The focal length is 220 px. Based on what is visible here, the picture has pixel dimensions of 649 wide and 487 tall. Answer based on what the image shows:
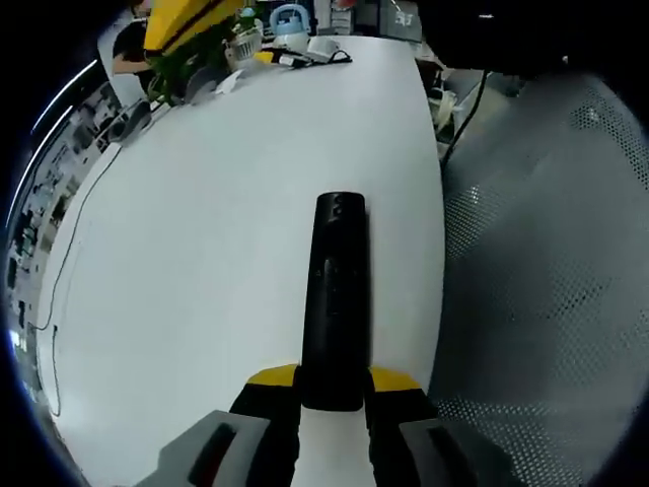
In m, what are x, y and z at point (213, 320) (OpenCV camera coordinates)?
(-0.090, 0.044, 0.135)

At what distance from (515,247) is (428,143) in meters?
0.166

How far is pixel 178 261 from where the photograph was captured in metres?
0.156

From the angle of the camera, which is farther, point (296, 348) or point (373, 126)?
point (373, 126)

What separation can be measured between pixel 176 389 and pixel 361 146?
0.284 metres

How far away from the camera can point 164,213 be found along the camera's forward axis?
0.591 ft

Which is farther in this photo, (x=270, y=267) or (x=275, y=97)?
(x=275, y=97)

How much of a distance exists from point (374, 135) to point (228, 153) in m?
0.173

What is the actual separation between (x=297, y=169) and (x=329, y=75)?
31.2 cm

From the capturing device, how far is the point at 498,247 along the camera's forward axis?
111 millimetres

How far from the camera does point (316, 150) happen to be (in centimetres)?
20.1

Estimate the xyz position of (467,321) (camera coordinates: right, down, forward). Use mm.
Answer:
(87, 40, 117)

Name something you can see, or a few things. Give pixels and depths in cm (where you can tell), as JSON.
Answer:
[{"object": "grey mesh chair", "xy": [548, 284]}, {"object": "broad white tabletop", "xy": [203, 223], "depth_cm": 17.0}, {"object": "black remote", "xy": [335, 289], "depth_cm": 11.4}]

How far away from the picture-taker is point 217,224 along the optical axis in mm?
168

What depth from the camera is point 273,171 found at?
191 millimetres

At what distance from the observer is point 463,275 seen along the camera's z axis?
0.435ft

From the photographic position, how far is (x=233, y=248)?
15.8cm

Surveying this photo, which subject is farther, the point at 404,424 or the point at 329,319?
the point at 329,319
